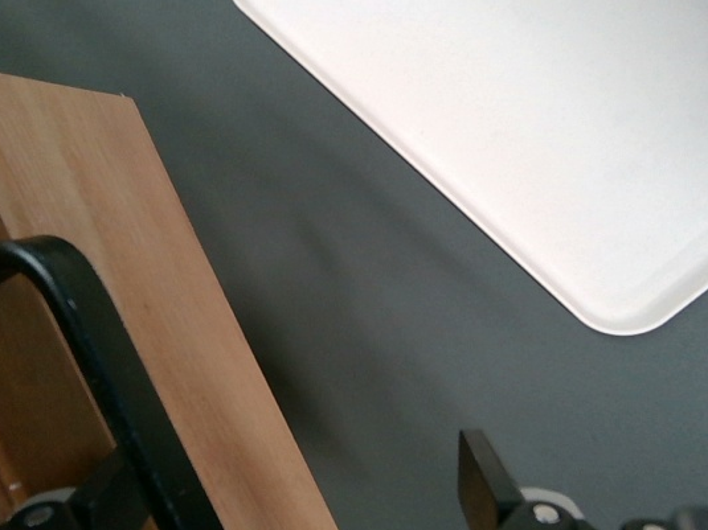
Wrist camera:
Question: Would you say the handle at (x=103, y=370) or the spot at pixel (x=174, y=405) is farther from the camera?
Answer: spot at pixel (x=174, y=405)

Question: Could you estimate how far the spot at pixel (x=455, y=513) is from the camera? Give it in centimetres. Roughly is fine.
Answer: 40

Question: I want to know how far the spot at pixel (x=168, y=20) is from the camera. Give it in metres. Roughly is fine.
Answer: 0.39

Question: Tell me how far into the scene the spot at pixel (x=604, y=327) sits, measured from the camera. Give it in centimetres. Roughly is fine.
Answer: 34

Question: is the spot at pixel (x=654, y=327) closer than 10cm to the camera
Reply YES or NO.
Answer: NO

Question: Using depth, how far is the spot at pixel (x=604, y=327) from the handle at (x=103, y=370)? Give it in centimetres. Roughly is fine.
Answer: 32

